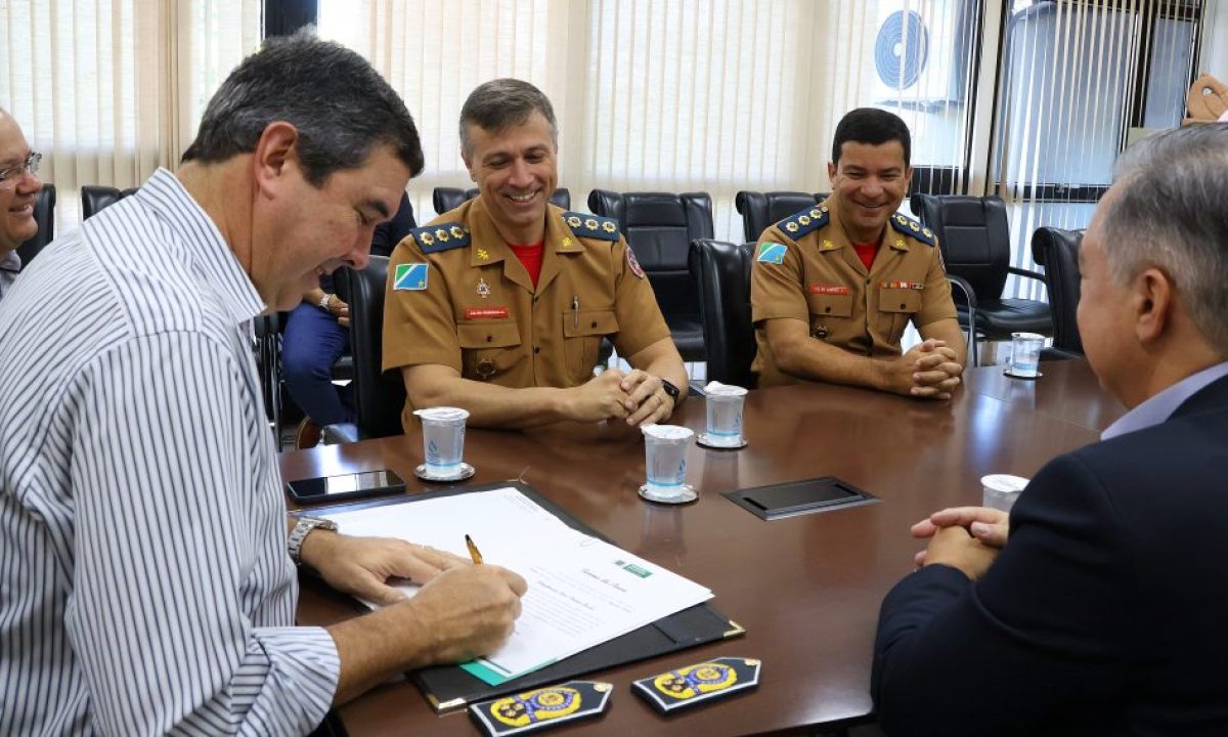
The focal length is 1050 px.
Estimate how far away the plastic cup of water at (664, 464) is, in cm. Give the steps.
Edges: (668, 424), (668, 504)
True size ≈ 12.3 cm
Size in the image = 504 - 424 = 80 px
Depth = focal length × true size / size in the image = 1050 × 12.3 / 80 = 161.4 cm
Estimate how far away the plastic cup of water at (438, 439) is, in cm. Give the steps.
Edges: (441, 406), (441, 480)
True size ≈ 11.9 cm
Size in the image = 480 - 406 = 74 px
Depth = focal length × true size / size in the image = 1050 × 11.9 / 74 = 168.9 cm
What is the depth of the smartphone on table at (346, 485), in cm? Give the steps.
Edges: (288, 494), (402, 480)
True size ≈ 17.9 cm
Size in the image = √((402 - 288)² + (494 - 480)²) = 115 px
Depth = focal length × true size / size in the image = 1050 × 17.9 / 115 = 163.4 cm
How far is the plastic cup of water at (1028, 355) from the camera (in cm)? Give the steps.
Edges: (1029, 332), (1022, 378)
True size ≈ 11.9 cm
Size in the image = √((1029 - 1022)² + (378 - 332)²) = 47 px
Depth = focal length × true size / size in the image = 1050 × 11.9 / 47 = 265.9 cm
